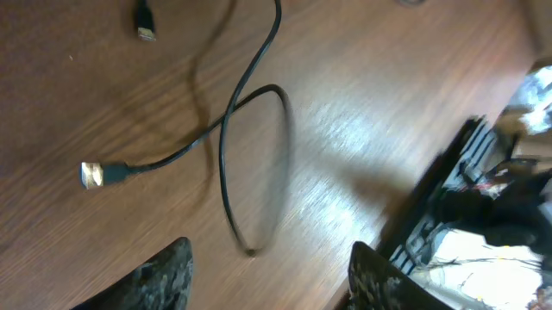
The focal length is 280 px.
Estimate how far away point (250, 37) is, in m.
0.308
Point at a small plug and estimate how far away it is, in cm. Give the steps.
Location: (98, 175)
Endpoints: (105, 185), (106, 164)
Span in pixels = √((106 - 105)² + (185 - 164)²) = 21 px
Actual span ≈ 1.8 cm
Depth = focal length × actual span / span in pixels = 280 × 1.8 / 21 = 24.0 cm
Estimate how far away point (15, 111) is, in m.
0.211
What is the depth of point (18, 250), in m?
0.211
